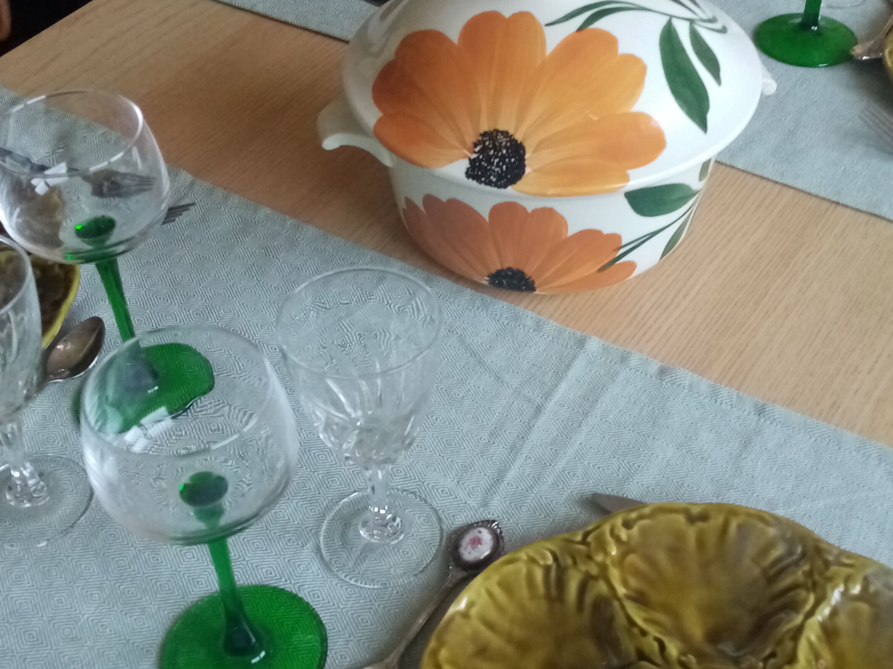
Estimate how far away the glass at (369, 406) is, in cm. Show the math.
Endpoints: (363, 266), (365, 586)
Actual size ≈ 13.7 cm
Apparent size = sqrt((365 - 363)^2 + (586 - 266)^2) = 320 px
Focal length ≈ 1200 px
Distance from the camera = focal length * actual size / apparent size = 1200 * 13.7 / 320 = 51.4 cm
